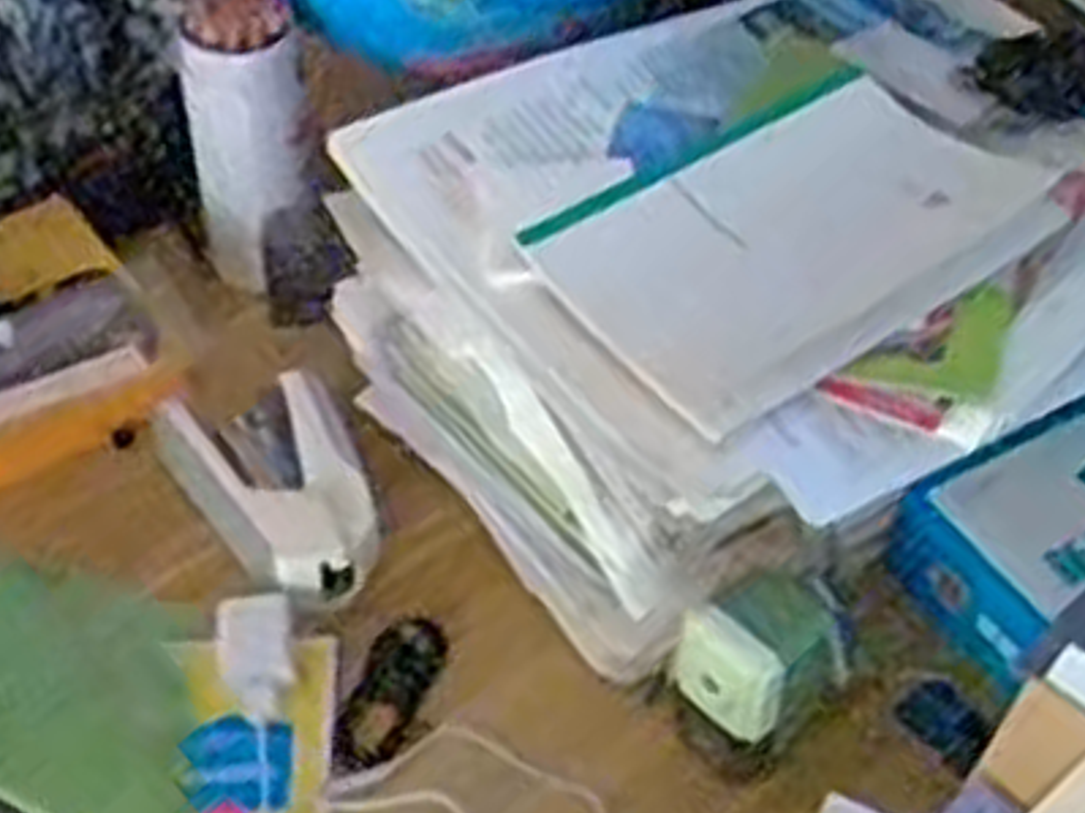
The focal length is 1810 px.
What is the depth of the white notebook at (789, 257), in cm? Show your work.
Endpoints: (660, 402), (1047, 164)
True size ≈ 20.5 cm
Size in the image = √((1047 - 660)² + (402 - 164)²) = 454 px
Distance = focal length · true size / size in the image = 1810 · 20.5 / 454 = 81.7 cm
